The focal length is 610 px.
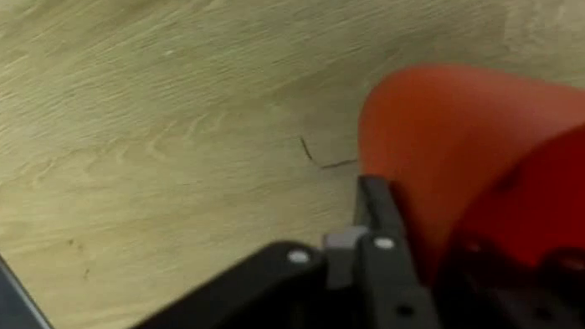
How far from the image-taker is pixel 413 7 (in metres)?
0.34

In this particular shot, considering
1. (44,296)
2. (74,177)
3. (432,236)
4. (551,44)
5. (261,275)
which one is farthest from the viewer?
(44,296)

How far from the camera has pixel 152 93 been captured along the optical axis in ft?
1.29

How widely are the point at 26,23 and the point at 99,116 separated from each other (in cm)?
7.4

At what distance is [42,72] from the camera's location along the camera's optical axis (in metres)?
0.40

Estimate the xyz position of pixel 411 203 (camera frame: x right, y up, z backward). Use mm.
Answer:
(29, -9, -153)

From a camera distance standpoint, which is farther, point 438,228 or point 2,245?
point 2,245

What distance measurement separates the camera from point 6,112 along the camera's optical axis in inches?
16.60

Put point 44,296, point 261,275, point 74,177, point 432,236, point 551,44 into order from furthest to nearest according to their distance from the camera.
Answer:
1. point 44,296
2. point 74,177
3. point 551,44
4. point 432,236
5. point 261,275

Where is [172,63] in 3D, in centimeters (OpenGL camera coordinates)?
(-7.5, 6.3, -37.9)

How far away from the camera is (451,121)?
15.2 cm

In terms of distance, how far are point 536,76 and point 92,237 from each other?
0.33 metres

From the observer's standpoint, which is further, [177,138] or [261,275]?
[177,138]

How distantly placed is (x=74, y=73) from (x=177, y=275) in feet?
0.56

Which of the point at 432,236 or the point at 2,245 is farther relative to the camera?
the point at 2,245

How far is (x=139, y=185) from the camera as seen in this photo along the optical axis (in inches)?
17.01

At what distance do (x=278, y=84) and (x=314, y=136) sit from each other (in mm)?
41

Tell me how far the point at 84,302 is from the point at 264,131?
9.26 inches

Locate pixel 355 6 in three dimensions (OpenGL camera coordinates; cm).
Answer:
(3.5, 8.8, -34.2)

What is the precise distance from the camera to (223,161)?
40.8 centimetres

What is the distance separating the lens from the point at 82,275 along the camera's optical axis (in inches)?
19.24

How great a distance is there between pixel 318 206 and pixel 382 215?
0.27m

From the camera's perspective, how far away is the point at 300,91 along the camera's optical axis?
375 millimetres
